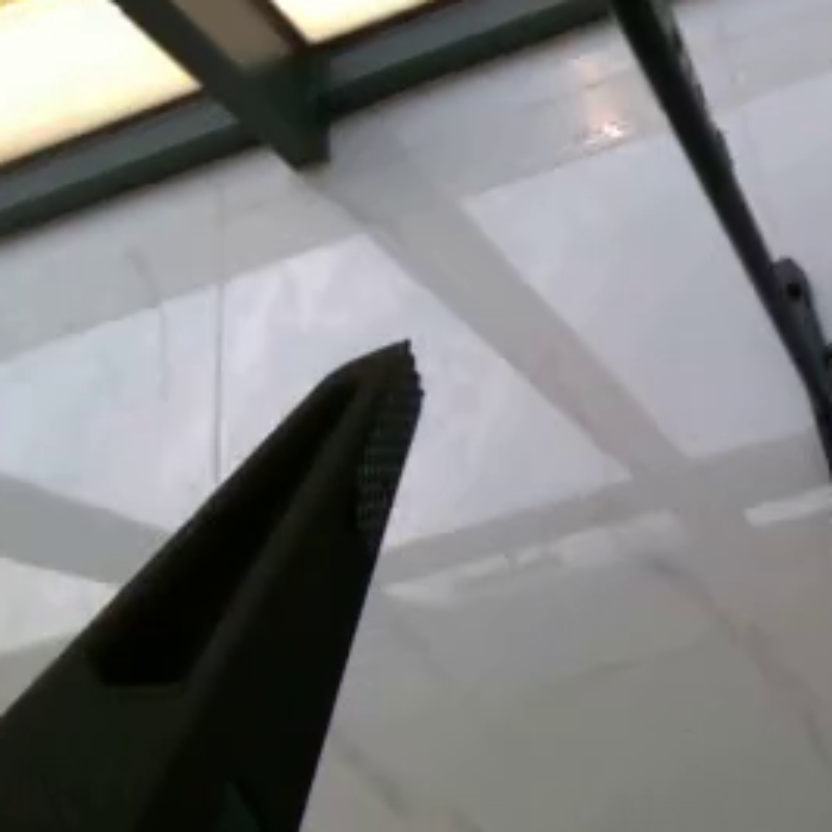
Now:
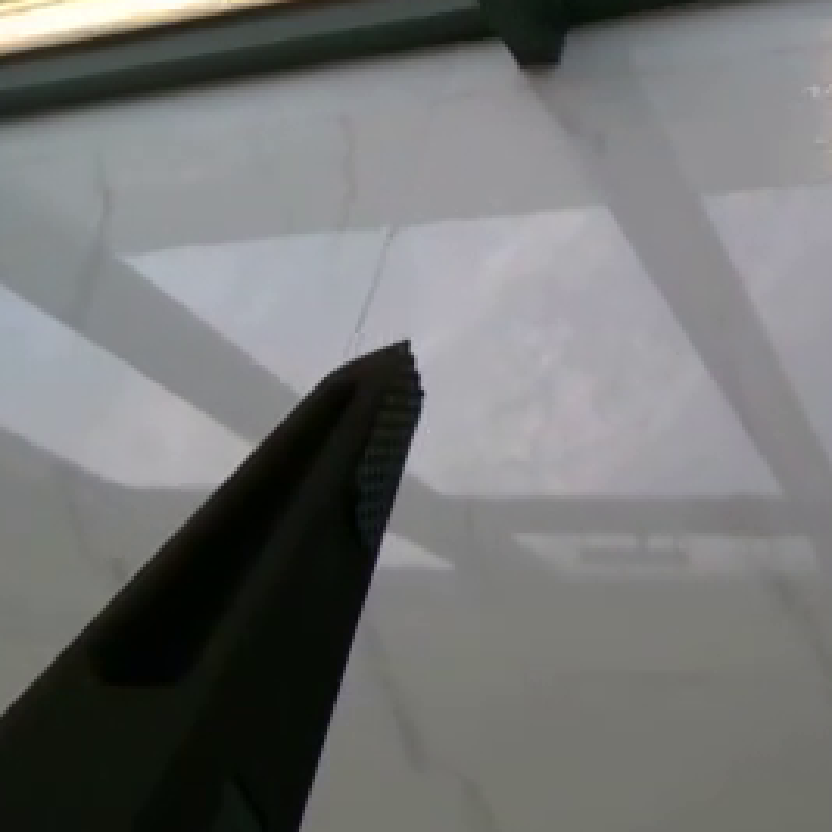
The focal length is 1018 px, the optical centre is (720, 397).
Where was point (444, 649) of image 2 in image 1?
[376, 704]
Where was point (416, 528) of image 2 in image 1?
hidden
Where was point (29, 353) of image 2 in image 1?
out of view
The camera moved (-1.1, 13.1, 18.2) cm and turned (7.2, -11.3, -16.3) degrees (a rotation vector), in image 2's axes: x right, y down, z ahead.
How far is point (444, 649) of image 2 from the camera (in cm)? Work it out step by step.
Same point in image 1: (376, 704)
Lens distortion: small
Corrected for the turn = (376, 704) rotated by (-7.2, 11.3, 16.3) degrees = (489, 746)
Parallax in y = 746 - 649 = 97 px
Pixels from centre = 746 - 397 = 349 px
Depth = (focal length · move down - pixels from centre · move ahead) / parallax = (1018 · 13.1 - 349 · 18.2) / 97 = (13335.8 - 6351.8) / 97 = 6984 / 97 = 72.0 cm
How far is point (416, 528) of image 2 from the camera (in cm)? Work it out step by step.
Same point in image 1: hidden, so can't triangulate
Depth by eye ≈ 79.1 cm
